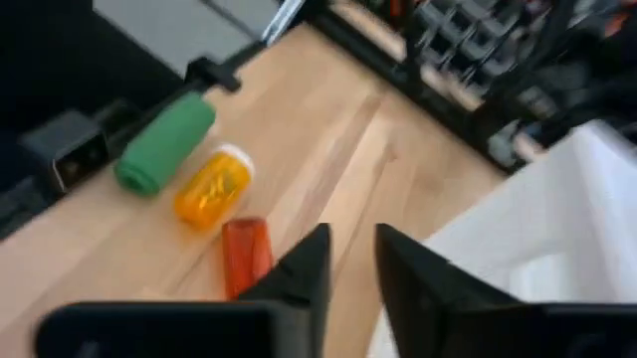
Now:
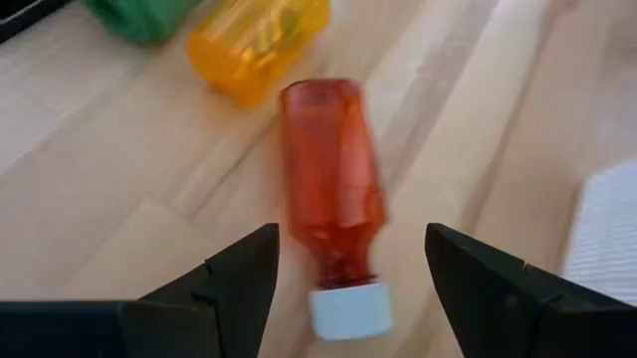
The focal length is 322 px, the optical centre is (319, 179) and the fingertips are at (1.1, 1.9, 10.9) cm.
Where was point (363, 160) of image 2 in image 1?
[265, 263]
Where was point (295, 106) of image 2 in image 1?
[230, 235]
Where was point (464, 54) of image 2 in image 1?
[329, 190]
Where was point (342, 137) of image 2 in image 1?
[254, 252]
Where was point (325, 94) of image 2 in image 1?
[245, 229]
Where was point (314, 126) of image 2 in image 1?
[239, 247]
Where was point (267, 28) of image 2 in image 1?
[215, 188]
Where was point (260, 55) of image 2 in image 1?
[211, 201]
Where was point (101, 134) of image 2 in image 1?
[117, 250]
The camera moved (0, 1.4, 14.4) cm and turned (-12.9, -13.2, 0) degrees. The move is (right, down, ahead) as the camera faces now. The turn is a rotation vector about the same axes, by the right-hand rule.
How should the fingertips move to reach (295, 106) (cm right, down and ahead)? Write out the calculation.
In image 1: (230, 235)
Lens distortion: small
Without the rotation = (230, 235) rotated by (12.9, 13.2, 0) degrees = (307, 161)
Parallax in y = 161 - 106 = 55 px
Pixels from centre = 161 - 179 = -18 px
Depth = (focal length * move down - pixels from centre * move ahead) / parallax = (322 * 1.4 - (-18) * 14.4) / 55 = (450.8 - (-259.2)) / 55 = 710 / 55 = 12.9 cm
Right of the camera = (x - centre x) * depth / focal length = (295 - 319) * 12.9 / 322 = -1.0 cm
Down from the camera = (y - centre y) * depth / focal length = (106 - 179) * 12.9 / 322 = -2.9 cm
Offset = (right, down, depth) - fingertips = (-1.0, -2.9, 12.9) - (1.1, 1.9, 10.9) = (-2.1, -4.8, 2.0) cm
If I closed now, would that point be between the fingertips? no
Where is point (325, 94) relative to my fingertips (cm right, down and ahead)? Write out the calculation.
In image 1: (245, 229)
Lens distortion: small
Without the rotation = (245, 229) rotated by (12.9, 13.2, 0) degrees = (321, 155)
Parallax in y = 155 - 94 = 61 px
Pixels from centre = 155 - 179 = -24 px
Depth = (focal length * move down - pixels from centre * move ahead) / parallax = (322 * 1.4 - (-24) * 14.4) / 61 = (450.8 - (-345.6)) / 61 = 796.4 / 61 = 13.1 cm
Right of the camera = (x - centre x) * depth / focal length = (325 - 319) * 13.1 / 322 = 0.2 cm
Down from the camera = (y - centre y) * depth / focal length = (94 - 179) * 13.1 / 322 = -3.5 cm
Offset = (right, down, depth) - fingertips = (0.2, -3.5, 13.1) - (1.1, 1.9, 10.9) = (-0.9, -5.4, 2.2) cm
If I closed now, would that point be between the fingertips? no
